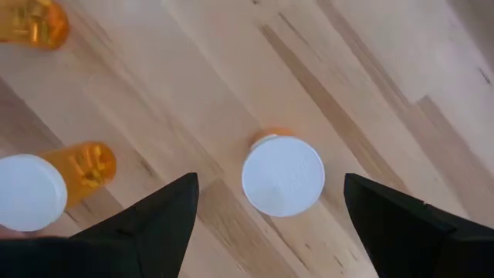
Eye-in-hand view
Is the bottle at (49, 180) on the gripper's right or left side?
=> Left, I think.
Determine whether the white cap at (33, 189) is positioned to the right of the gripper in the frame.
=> no
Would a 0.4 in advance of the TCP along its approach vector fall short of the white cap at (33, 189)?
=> yes
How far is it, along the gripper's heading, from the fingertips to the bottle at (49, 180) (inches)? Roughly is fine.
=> 1 in ahead.
